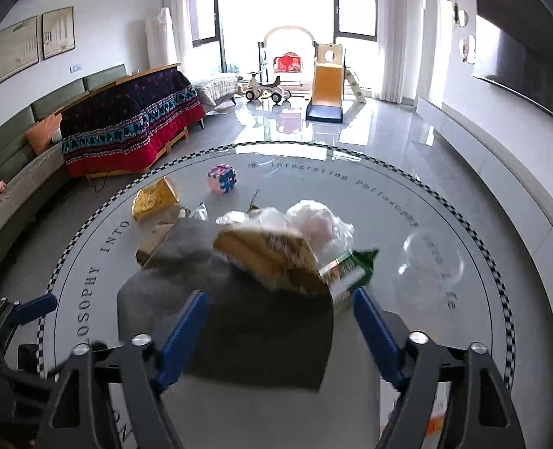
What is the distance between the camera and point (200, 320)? approx. 9.6 cm
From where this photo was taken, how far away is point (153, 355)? approx. 6.3 cm
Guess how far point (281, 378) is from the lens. approx. 14.6 cm
